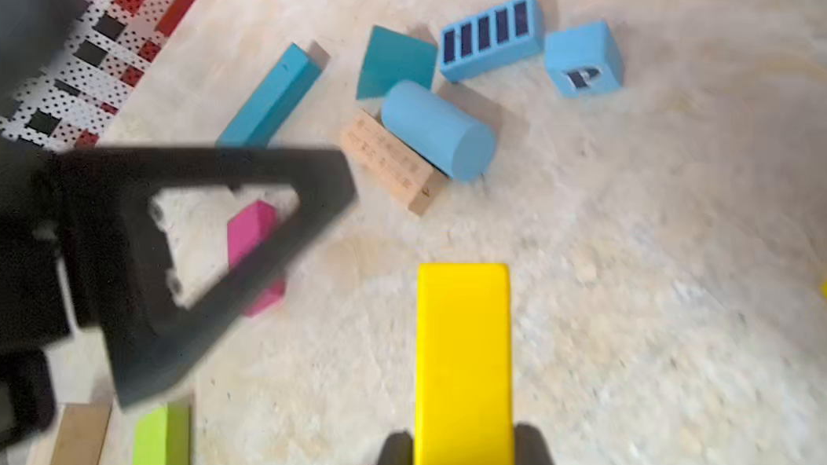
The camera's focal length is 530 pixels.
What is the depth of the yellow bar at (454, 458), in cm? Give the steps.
True size ≈ 1.6 cm
Edge pixels: (414, 458), (514, 458)
Size in the image = 514 − 414 = 100 px
Depth = focal length × true size / size in the image = 530 × 1.6 / 100 = 8.5 cm
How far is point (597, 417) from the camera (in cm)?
20.3
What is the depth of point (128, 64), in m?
0.548
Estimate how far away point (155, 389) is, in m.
0.131
